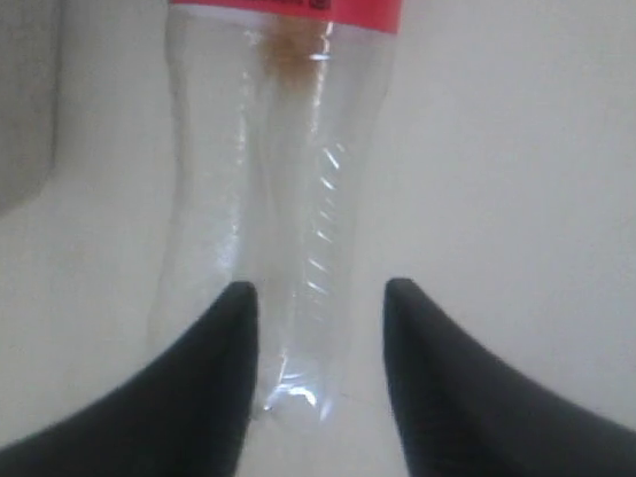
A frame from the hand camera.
For this image, is point <183, 96> less than 0.4 meters away from the camera? Write 1 for yes and 0 for no. 1
Say the depth of point <434, 172>. In meters, please. Tell me briefly. I'd say 0.197 meters.
Distance between point <198, 182> and point <387, 106> please
In meters, please. Tell me briefly. The distance is about 0.073 meters.
